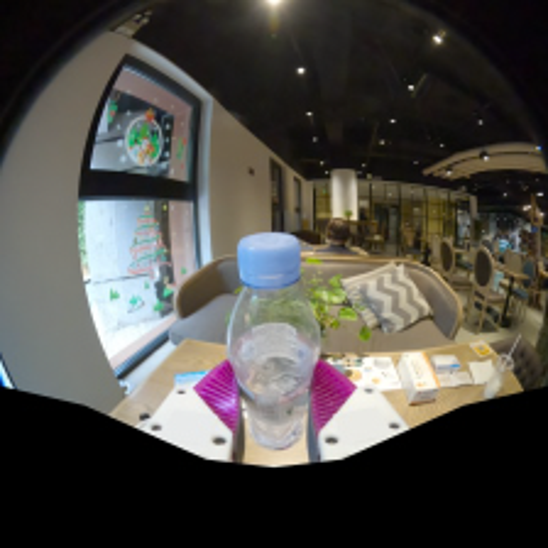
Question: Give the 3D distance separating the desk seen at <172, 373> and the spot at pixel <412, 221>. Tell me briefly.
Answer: I get 6.772 m.

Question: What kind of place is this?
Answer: It looks like a café or lounge with sofas, tables and chairs.

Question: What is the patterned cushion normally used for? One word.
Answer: Comfort

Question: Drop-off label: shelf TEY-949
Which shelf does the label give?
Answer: Shelf TEY-949

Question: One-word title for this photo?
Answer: Café

